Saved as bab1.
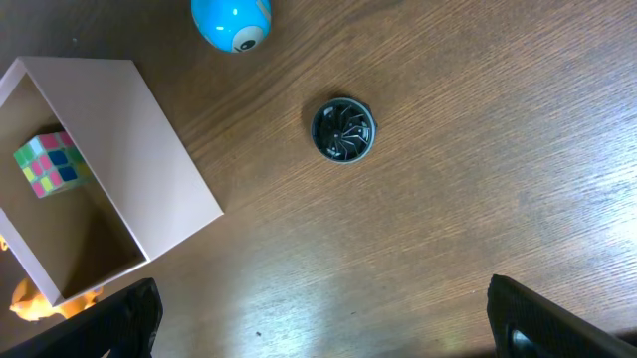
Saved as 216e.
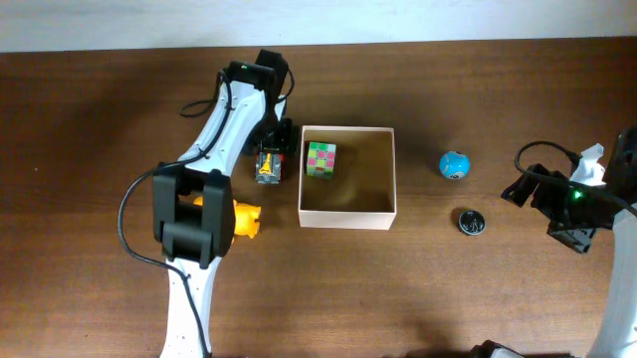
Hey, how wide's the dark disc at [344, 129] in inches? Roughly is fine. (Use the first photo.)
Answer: 2 inches
